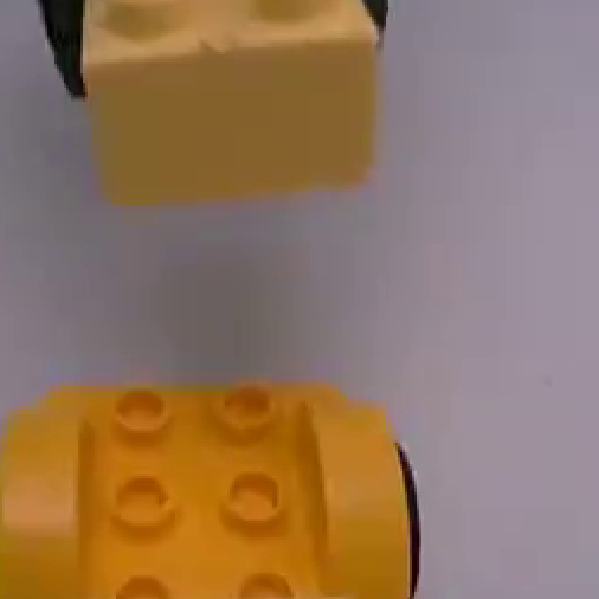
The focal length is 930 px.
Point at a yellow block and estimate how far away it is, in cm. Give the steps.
Position in the image: (226, 58)
Edges: (83, 72), (378, 41)
Apparent size = √((378 - 83)² + (72 - 41)²) = 297 px
Physical size ≈ 3.1 cm
Distance = focal length · physical size / apparent size = 930 · 3.1 / 297 = 9.7 cm
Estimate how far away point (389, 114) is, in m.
0.241
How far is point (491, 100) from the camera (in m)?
0.249
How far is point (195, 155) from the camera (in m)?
0.103
